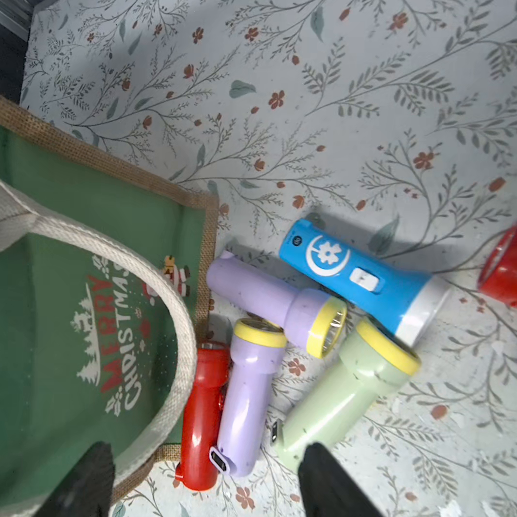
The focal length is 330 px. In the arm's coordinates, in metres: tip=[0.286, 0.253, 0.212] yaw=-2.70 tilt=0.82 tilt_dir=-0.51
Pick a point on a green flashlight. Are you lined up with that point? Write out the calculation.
Green flashlight: pixel (344, 393)
Going straight down, the gripper lands at: (334, 390)
Offset right in the image: about 0.006 m
Offset up in the image: about -0.001 m
Image right, in the arm's axes = (cos(yaw), sin(yaw)) = (cos(-2.70), sin(-2.70)) = (-0.904, -0.427)
Image up, in the arm's axes = (-sin(yaw), cos(yaw)) = (0.427, -0.904)
Move = offset right * image right + offset up * image up = 0.006 * (-0.904, -0.427) + (-0.001) * (0.427, -0.904) = (-0.006, -0.002) m
New position = tip + move = (0.286, 0.253) + (-0.006, -0.002) = (0.280, 0.251) m
Distance to move = sqrt((-0.006)^2 + (-0.002)^2) = 0.006 m
Lined up (within 0.02 m)? 0.006 < 0.02, so yes
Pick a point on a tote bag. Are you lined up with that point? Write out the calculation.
Tote bag: pixel (61, 318)
Going straight down, the gripper lands at: (334, 390)
Offset right in the image: about -0.115 m
Offset up in the image: about 0.043 m
Image right, in the arm's axes = (cos(yaw), sin(yaw)) = (cos(-2.70), sin(-2.70)) = (-0.904, -0.427)
Image up, in the arm's axes = (-sin(yaw), cos(yaw)) = (0.427, -0.904)
Move = offset right * image right + offset up * image up = -0.115 * (-0.904, -0.427) + 0.043 * (0.427, -0.904) = (0.122, 0.010) m
New position = tip + move = (0.286, 0.253) + (0.122, 0.010) = (0.408, 0.263) m
Distance to move = sqrt(0.122^2 + 0.010^2) = 0.122 m
Lined up (within 0.02 m)? 0.122 >= 0.02, so no
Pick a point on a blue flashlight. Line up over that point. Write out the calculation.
Blue flashlight: pixel (358, 278)
Going straight down, the gripper lands at: (334, 390)
Offset right in the image: about 0.021 m
Offset up in the image: about 0.073 m
Image right, in the arm's axes = (cos(yaw), sin(yaw)) = (cos(-2.70), sin(-2.70)) = (-0.904, -0.427)
Image up, in the arm's axes = (-sin(yaw), cos(yaw)) = (0.427, -0.904)
Move = offset right * image right + offset up * image up = 0.021 * (-0.904, -0.427) + 0.073 * (0.427, -0.904) = (0.012, -0.075) m
New position = tip + move = (0.286, 0.253) + (0.012, -0.075) = (0.298, 0.178) m
Distance to move = sqrt(0.012^2 + (-0.075)^2) = 0.076 m
Lined up to begin with (within 0.02 m)? 0.076 >= 0.02, so no
